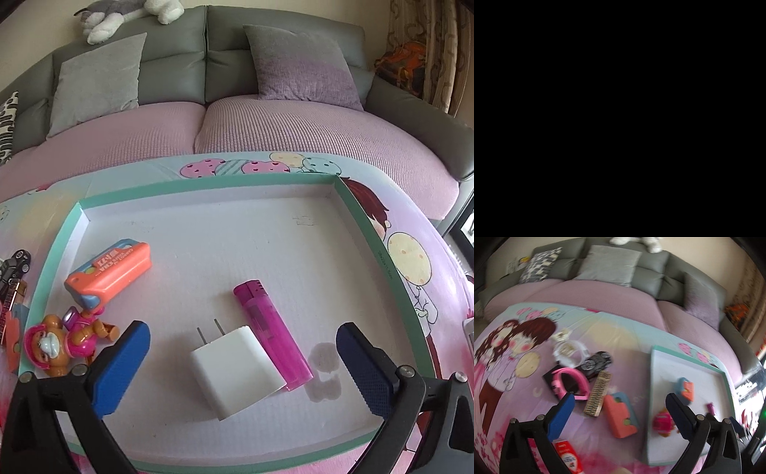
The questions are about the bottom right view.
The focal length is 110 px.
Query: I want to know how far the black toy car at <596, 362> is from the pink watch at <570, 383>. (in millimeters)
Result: roughly 56mm
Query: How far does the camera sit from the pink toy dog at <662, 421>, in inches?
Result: roughly 5.2in
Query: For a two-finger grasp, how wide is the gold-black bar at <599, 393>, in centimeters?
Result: roughly 2.3cm
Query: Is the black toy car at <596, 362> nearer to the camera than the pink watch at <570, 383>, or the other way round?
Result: the pink watch
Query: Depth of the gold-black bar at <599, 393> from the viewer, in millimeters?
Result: roughly 168mm
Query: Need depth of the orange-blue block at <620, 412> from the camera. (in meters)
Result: roughly 0.151m
